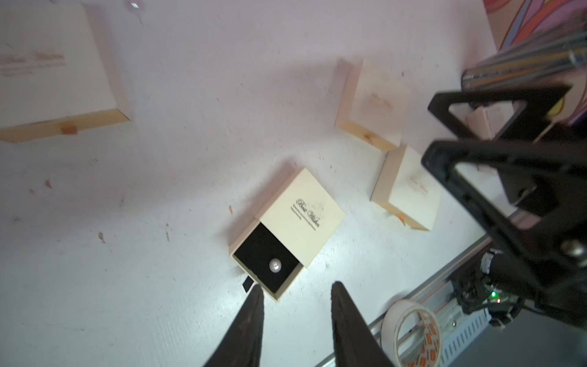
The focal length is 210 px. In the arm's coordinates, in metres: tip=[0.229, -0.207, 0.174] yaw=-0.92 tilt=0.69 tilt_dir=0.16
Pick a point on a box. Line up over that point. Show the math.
Box: at (290, 230)
Going straight down, the gripper lands at: (248, 245)
Gap right in the picture ≈ 0.045 m
Gap up in the picture ≈ 0.016 m
Picture right, in the arm's axes = (cos(yaw), sin(yaw)) = (cos(-0.92), sin(-0.92)) = (0.606, -0.796)
Picture up, in the arm's axes = (-sin(yaw), cos(yaw)) = (0.796, 0.606)
Move = gap right * picture right + gap up * picture up = 0.045 * (0.606, -0.796) + 0.016 * (0.796, 0.606) = (0.040, -0.026) m
Target = tip + move = (0.229, -0.207) + (0.040, -0.026) = (0.269, -0.233) m
Distance to move = sqrt(0.040^2 + (-0.026)^2) = 0.048 m
Already lined up (within 0.02 m)? 0.048 >= 0.02, so no
